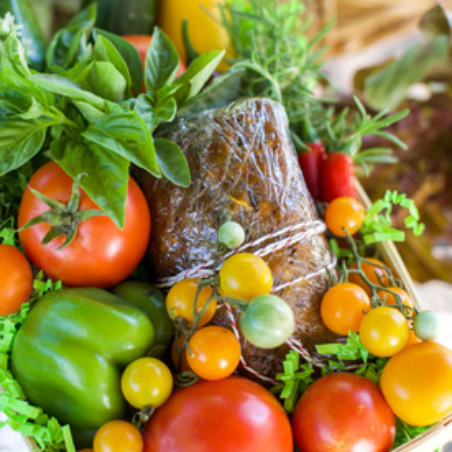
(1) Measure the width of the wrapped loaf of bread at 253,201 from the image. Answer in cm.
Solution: ~9.1 cm
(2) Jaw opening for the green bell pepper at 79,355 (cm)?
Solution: ~7.2 cm
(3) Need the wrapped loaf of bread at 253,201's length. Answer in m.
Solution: ~0.147 m
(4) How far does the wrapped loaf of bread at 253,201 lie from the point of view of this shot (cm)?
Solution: ~61.9 cm
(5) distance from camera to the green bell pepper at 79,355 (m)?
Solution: ~0.581 m
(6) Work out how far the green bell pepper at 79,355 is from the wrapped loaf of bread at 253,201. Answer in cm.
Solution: ~12.7 cm
